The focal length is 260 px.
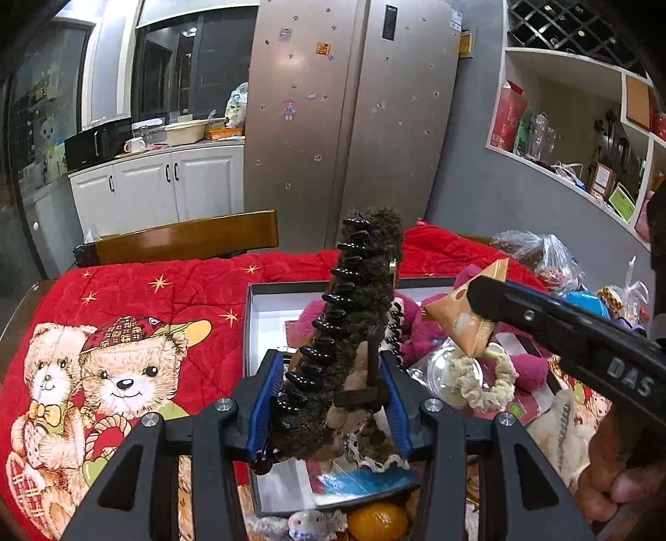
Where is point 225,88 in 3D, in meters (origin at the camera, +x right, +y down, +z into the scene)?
(-0.707, -1.375, 1.264)

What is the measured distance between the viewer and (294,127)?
880 millimetres

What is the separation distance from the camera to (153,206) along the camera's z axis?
1277 millimetres

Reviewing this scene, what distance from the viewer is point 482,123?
78.4 centimetres

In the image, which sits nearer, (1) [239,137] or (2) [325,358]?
(2) [325,358]

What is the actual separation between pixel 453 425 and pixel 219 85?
202.8cm

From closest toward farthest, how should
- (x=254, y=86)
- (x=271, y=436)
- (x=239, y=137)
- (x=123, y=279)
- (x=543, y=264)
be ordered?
(x=271, y=436) → (x=123, y=279) → (x=543, y=264) → (x=254, y=86) → (x=239, y=137)

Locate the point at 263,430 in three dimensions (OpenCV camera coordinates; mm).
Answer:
(-22, 50, 78)

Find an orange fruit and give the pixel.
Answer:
[377, 520]

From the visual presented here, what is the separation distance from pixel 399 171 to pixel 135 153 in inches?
60.65

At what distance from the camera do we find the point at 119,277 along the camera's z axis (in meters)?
0.287

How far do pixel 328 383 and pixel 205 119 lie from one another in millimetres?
1844

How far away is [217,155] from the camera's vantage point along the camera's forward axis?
3.983 feet

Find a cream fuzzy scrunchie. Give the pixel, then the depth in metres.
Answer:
[483,381], 0.169 metres

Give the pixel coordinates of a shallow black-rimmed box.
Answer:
[250,316]

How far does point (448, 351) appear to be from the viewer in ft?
0.625

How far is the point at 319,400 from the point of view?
9.0 centimetres

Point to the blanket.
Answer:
(125,291)

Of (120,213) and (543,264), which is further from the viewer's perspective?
(120,213)

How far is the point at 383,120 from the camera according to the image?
904 mm

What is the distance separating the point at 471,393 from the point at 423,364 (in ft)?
0.157

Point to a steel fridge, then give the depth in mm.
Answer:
(354, 117), 884 mm
